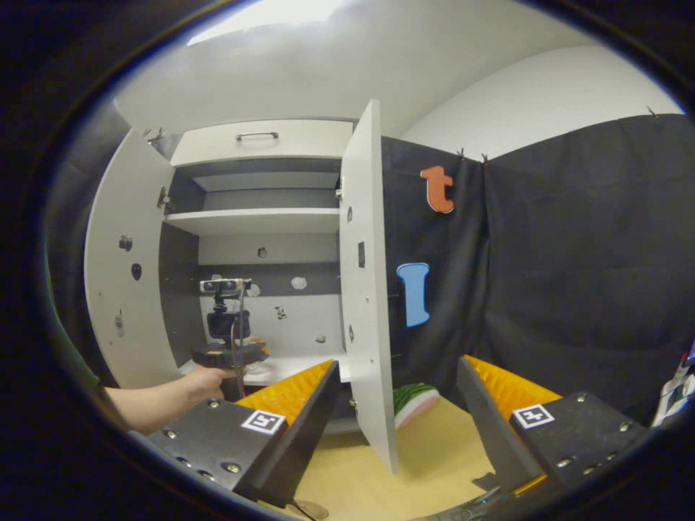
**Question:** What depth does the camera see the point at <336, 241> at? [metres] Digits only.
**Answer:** 0.796

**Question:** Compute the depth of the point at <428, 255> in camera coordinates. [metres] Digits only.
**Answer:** 0.982

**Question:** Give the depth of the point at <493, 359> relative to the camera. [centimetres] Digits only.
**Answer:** 94.7

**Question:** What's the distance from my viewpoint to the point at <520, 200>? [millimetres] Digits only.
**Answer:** 898

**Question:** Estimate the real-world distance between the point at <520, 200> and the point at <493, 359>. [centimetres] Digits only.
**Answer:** 96.9

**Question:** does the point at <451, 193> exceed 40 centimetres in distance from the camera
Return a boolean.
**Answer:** true

